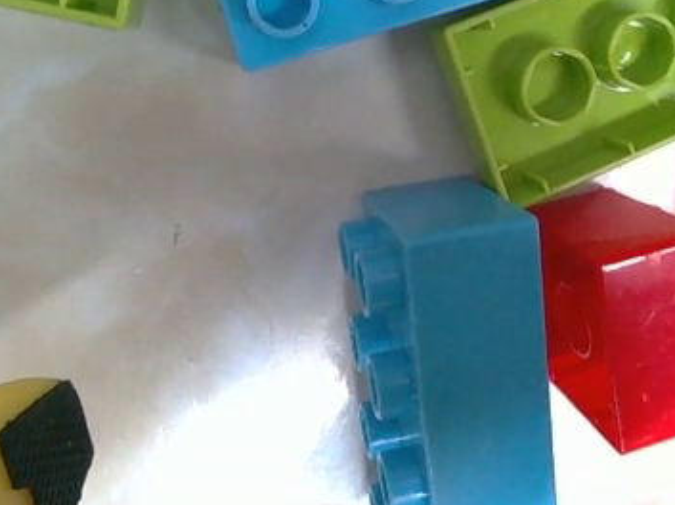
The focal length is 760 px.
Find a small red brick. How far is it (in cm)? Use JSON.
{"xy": [639, 314], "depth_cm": 10.9}
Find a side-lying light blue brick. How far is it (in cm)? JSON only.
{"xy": [456, 391], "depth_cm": 10.5}
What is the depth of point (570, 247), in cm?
11.6
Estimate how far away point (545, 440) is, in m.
0.109
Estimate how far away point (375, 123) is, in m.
0.128
